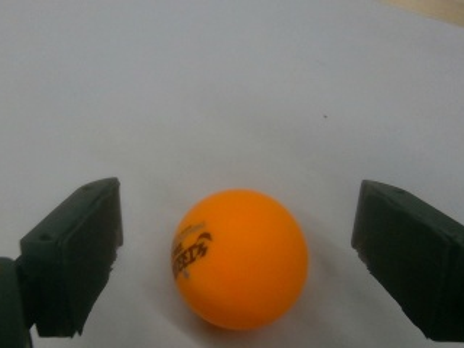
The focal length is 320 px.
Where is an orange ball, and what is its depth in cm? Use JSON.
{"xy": [239, 257], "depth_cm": 8.1}
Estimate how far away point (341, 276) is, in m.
0.12
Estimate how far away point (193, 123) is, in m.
0.16
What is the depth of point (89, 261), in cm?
7.2
